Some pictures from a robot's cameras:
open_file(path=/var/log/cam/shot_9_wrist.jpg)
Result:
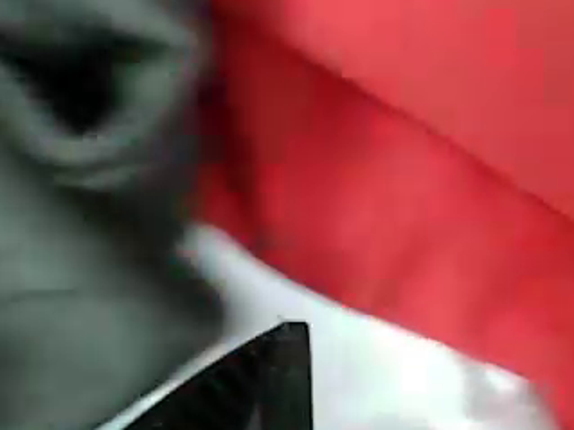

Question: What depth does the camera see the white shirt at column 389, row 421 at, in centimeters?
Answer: ~16.0 centimeters

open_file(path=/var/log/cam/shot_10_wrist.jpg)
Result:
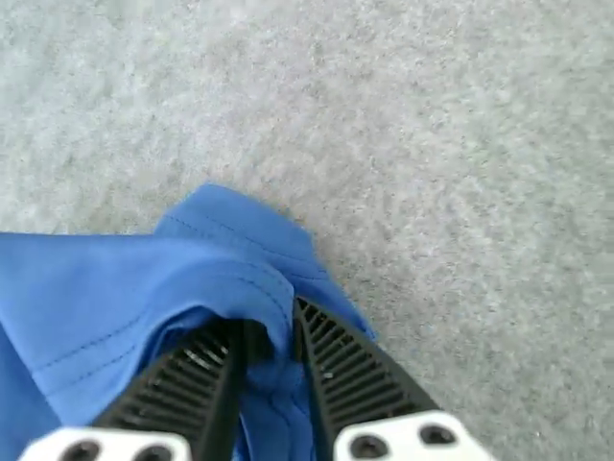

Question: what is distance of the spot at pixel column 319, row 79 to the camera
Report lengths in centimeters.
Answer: ~23.3 centimeters

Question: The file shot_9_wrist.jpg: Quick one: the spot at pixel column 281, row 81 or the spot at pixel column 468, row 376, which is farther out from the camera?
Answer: the spot at pixel column 468, row 376

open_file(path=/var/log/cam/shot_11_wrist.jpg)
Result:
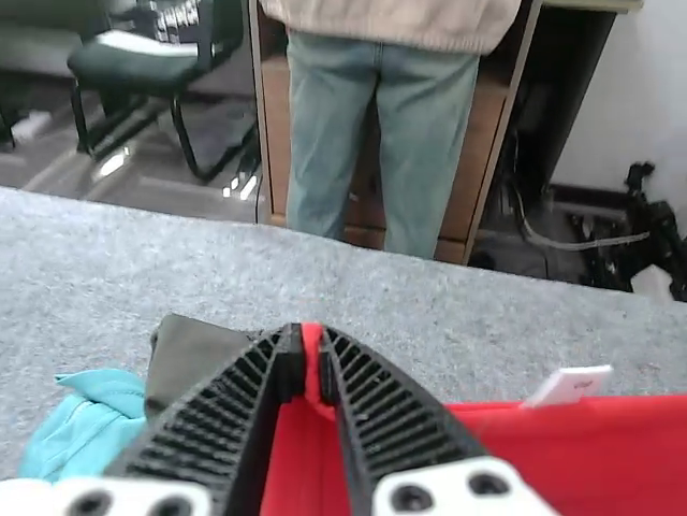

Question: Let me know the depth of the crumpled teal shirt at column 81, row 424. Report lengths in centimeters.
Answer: ~25.4 centimeters

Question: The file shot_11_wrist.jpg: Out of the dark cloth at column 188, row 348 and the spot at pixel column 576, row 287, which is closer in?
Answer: the dark cloth at column 188, row 348

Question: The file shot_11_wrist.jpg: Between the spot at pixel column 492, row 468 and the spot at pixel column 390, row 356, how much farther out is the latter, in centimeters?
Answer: ~25.9 centimeters

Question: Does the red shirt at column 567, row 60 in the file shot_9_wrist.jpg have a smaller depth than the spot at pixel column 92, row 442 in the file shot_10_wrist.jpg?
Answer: no

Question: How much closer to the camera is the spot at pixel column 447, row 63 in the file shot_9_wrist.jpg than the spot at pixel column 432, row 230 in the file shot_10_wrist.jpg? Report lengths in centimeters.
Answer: 8.3 centimeters

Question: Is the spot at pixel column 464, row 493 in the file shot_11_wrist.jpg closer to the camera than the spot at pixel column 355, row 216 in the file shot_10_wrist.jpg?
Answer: yes

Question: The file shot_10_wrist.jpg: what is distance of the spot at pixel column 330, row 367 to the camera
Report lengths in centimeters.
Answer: ~9.5 centimeters

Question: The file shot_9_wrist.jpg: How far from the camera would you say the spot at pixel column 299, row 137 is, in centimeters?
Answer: ~13.5 centimeters

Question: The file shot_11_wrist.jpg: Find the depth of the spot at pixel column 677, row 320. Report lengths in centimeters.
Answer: ~37.1 centimeters

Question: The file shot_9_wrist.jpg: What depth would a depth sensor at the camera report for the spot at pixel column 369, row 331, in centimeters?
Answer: ~14.9 centimeters

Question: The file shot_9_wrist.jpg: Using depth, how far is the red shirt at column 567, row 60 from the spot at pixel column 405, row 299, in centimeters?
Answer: ~4.9 centimeters

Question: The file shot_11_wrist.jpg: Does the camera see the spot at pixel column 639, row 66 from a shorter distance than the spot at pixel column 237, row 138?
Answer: yes

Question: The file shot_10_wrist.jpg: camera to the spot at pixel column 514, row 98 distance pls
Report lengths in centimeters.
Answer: ~23.3 centimeters

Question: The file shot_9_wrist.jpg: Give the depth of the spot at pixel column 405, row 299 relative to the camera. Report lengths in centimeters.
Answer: ~14.2 centimeters

